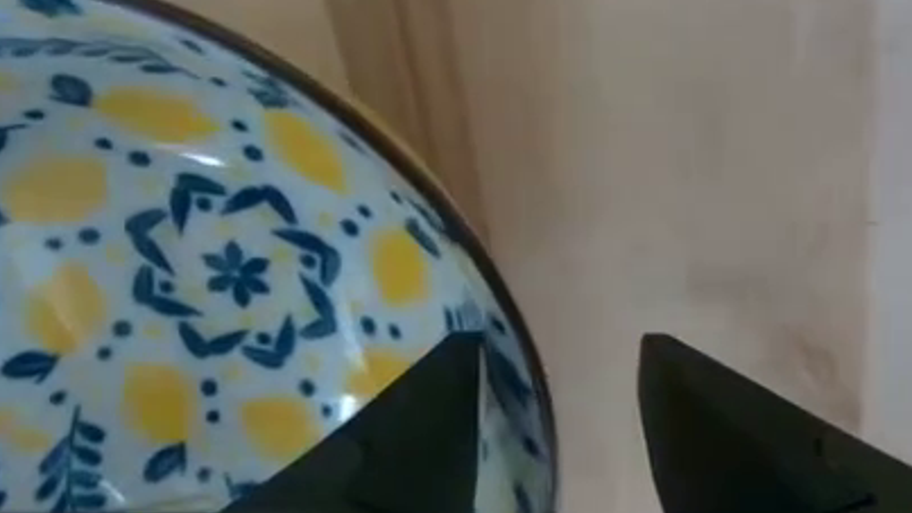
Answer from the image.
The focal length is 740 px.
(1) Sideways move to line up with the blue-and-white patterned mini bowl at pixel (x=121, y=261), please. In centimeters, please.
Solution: left 7.8
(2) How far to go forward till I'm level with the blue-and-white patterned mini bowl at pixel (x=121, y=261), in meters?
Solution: 0.026
